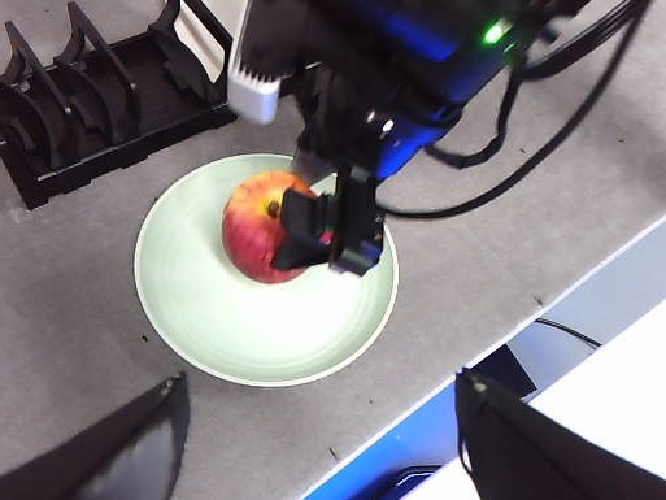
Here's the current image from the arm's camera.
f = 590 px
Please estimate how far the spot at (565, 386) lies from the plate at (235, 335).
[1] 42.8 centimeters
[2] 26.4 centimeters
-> [2] 26.4 centimeters
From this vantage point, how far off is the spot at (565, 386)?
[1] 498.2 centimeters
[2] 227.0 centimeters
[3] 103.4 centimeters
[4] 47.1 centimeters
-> [4] 47.1 centimeters
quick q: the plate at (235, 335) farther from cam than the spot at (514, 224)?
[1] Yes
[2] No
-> [2] No
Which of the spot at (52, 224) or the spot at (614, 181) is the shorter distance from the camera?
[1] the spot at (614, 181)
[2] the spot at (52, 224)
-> [2] the spot at (52, 224)
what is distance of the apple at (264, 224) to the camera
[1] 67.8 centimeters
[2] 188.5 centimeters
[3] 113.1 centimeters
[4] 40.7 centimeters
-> [4] 40.7 centimeters
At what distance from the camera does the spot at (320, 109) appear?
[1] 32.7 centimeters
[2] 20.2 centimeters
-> [1] 32.7 centimeters
